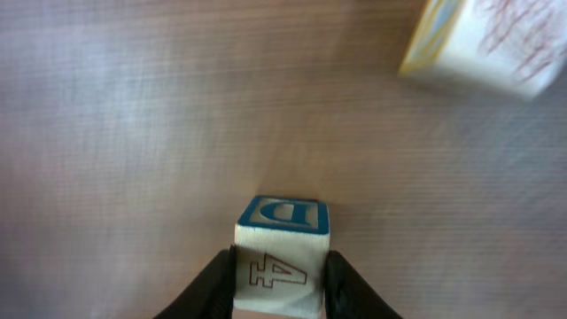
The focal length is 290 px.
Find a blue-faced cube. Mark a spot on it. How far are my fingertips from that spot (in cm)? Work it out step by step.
Where the fingertips would meet: pixel (280, 264), depth ≈ 9.5 cm
Blue-faced cube: pixel (282, 233), depth ≈ 8.7 cm
Forward = object depth - fingertip depth = 8.7 - 9.5 = -0.8 cm
Right of the fingertips ≈ 0.1 cm
Down from the fingertips ≈ -1.2 cm
Straight-line distance = sqrt(forward^2 + right^2 + down^2) = sqrt((-0.8)^2 + 0.1^2 + (-1.2)^2) = 1.4 cm
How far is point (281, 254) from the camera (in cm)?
8.8
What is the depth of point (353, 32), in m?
0.10
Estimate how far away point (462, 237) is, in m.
0.12
